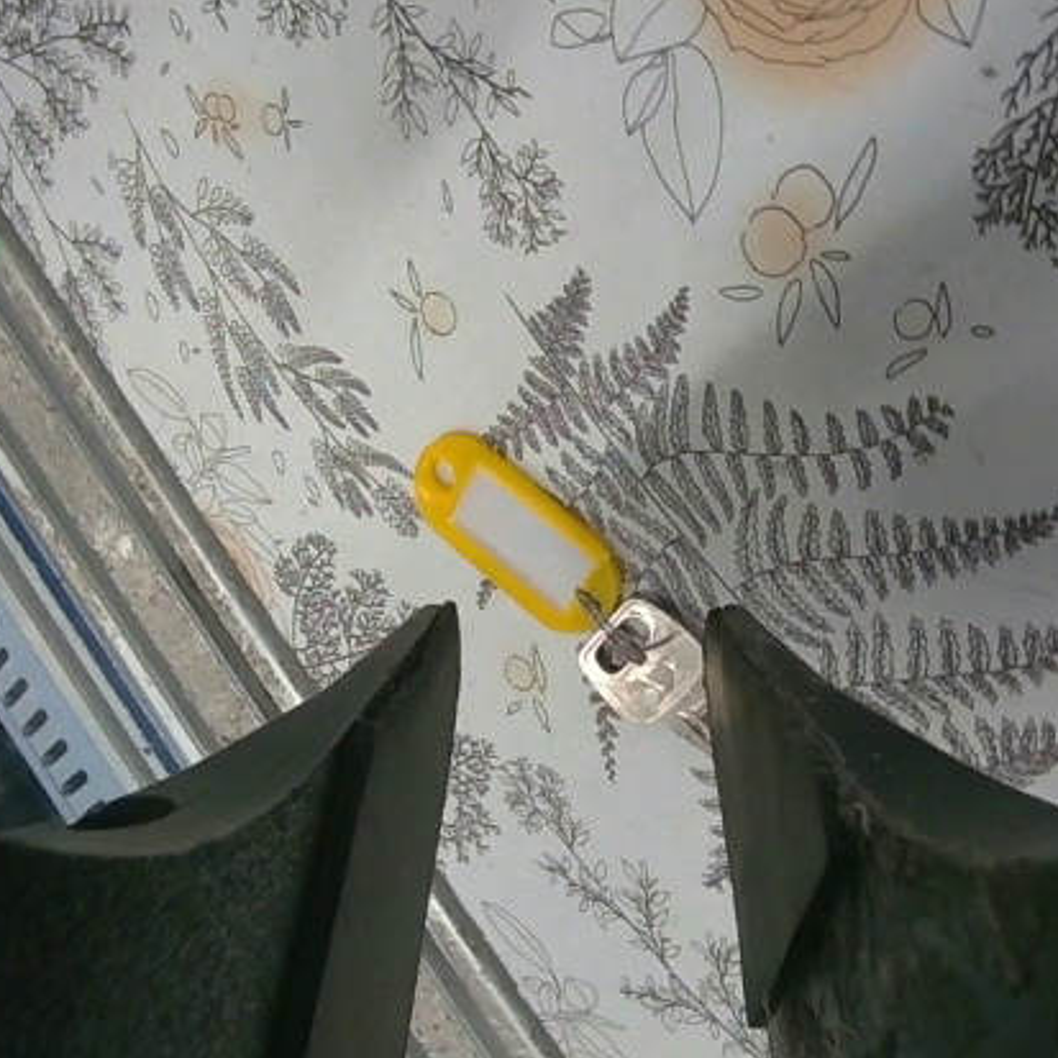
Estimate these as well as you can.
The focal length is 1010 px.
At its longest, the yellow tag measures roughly 0.049 metres.
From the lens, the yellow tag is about 0.192 metres away.
